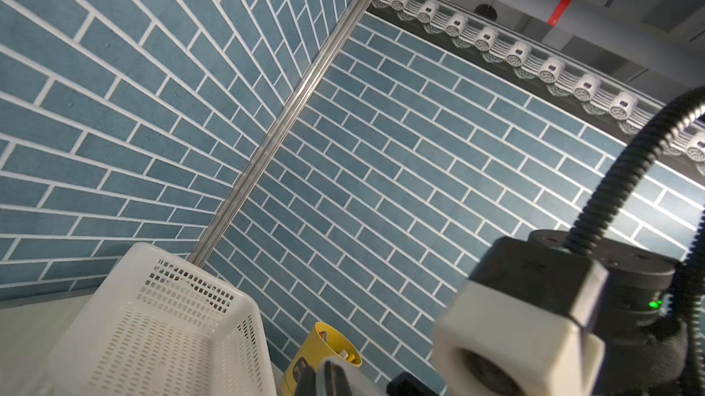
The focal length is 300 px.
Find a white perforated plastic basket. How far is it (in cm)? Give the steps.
Position in the image: (162, 374)
Opposite edges: (56, 345), (266, 345)
Span in the image = 266 - 56 = 210 px
True span ≈ 29.4 cm
Distance = focal length × true span / span in the image = 300 × 29.4 / 210 = 42.0 cm
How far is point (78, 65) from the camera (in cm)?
34.9
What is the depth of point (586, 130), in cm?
65.6
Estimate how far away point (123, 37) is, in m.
0.374
